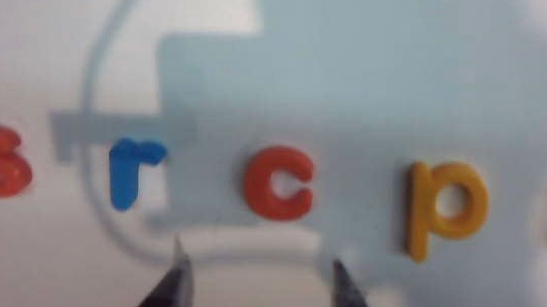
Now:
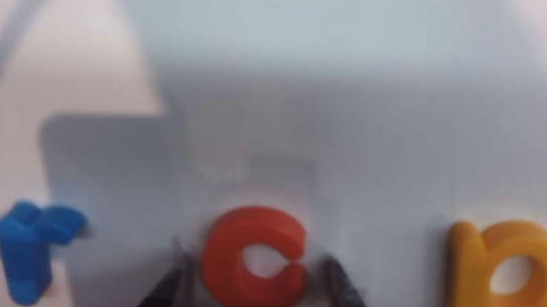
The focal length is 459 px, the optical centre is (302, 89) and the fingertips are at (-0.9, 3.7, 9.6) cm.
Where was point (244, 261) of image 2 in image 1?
[272, 182]
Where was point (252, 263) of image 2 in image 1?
[277, 186]
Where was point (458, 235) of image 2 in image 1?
[414, 171]
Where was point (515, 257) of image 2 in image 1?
[451, 185]
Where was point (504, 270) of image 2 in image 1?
[444, 194]
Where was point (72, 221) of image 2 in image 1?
[157, 152]
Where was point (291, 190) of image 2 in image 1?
[305, 135]
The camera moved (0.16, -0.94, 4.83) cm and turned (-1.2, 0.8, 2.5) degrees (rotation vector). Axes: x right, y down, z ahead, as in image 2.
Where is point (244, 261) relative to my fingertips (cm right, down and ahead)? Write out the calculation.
In image 1: (272, 182)
Lens distortion: small
Without the rotation = (272, 182) rotated by (1.2, -0.8, -2.5) degrees = (270, 173)
Shift in y = 173 - 261 = -88 px
Pixels from centre = 173 - 89 = 84 px
Depth = (focal length * move down - pixels from centre * move ahead) / shift = (459 * (-0.94) - 84 * 4.83) / (-88) = (-431.46 - 405.72) / (-88) = -837.18 / (-88) = 9.5 cm
Right of the camera = (x - centre x) * depth / focal length = (244 - 302) * 9.5 / 459 = -1.2 cm
Down from the camera = (y - centre y) * depth / focal length = (261 - 89) * 9.5 / 459 = 3.6 cm
Offset = (right, down, depth) - fingertips = (-1.2, 3.6, 9.5) - (-0.9, 3.7, 9.6) = (-0.3, -0.1, -0.1) cm
Between the fingers? yes
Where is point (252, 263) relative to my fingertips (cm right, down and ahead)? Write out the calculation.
In image 1: (277, 186)
Lens distortion: small
Without the rotation = (277, 186) rotated by (1.2, -0.8, -2.5) degrees = (275, 177)
Shift in y = 177 - 263 = -86 px
Pixels from centre = 177 - 89 = 88 px
Depth = (focal length * move down - pixels from centre * move ahead) / shift = (459 * (-0.94) - 88 * 4.83) / (-86) = (-431.46 - 425.04) / (-86) = -856.5 / (-86) = 10.0 cm
Right of the camera = (x - centre x) * depth / focal length = (252 - 302) * 10.0 / 459 = -1.1 cm
Down from the camera = (y - centre y) * depth / focal length = (263 - 89) * 10.0 / 459 = 3.8 cm
Offset = (right, down, depth) - fingertips = (-1.1, 3.8, 10.0) - (-0.9, 3.7, 9.6) = (-0.2, 0.1, 0.4) cm
Between the fingers? yes
